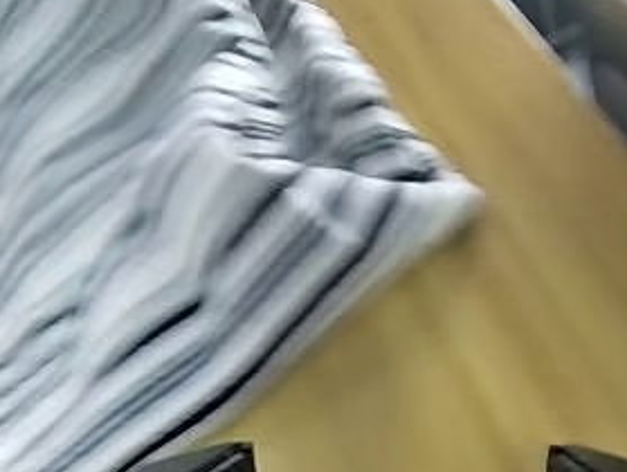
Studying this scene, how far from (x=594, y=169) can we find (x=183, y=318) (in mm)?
86

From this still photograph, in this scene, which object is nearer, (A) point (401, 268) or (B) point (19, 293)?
(A) point (401, 268)

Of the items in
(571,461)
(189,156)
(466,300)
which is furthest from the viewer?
(189,156)

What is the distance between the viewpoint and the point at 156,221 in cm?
16.1

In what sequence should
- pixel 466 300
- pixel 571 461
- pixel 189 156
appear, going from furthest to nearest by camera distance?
pixel 189 156 > pixel 466 300 > pixel 571 461

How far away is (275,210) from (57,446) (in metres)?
0.070

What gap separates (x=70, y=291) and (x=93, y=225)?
1.8 cm

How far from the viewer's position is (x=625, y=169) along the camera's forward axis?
4.78 inches

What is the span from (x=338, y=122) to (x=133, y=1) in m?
0.082

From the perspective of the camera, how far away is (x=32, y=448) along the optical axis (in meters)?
0.152

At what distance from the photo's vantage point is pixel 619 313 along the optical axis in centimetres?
10.8

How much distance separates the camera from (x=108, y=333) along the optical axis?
155mm

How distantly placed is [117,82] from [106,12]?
24mm

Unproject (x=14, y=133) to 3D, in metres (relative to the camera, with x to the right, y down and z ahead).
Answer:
(-0.085, -0.027, 0.218)

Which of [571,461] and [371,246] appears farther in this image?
[371,246]

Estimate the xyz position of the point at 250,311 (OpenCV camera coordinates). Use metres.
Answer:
(-0.013, 0.015, 0.138)

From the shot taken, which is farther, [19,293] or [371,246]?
[19,293]

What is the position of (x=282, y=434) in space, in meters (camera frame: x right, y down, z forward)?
(-0.006, 0.037, 0.126)

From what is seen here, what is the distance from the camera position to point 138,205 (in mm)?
170

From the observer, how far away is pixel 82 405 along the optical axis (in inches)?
5.90

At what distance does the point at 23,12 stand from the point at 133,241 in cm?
10.5

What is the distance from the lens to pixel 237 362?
0.135 metres

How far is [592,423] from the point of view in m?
0.100
